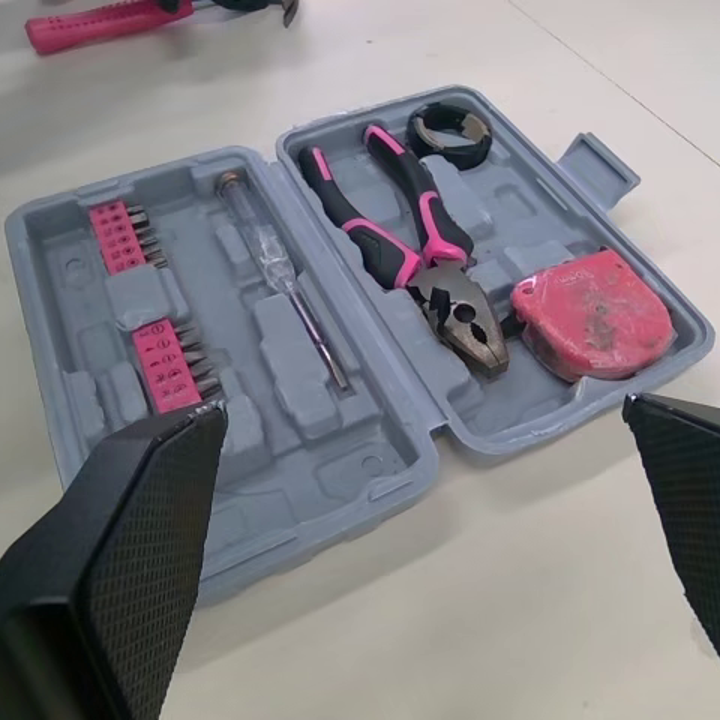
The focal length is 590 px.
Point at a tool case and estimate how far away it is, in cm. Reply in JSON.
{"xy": [321, 461], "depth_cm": 21.3}
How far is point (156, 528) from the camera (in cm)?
7.2
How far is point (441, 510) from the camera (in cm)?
21.6
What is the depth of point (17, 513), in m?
0.210
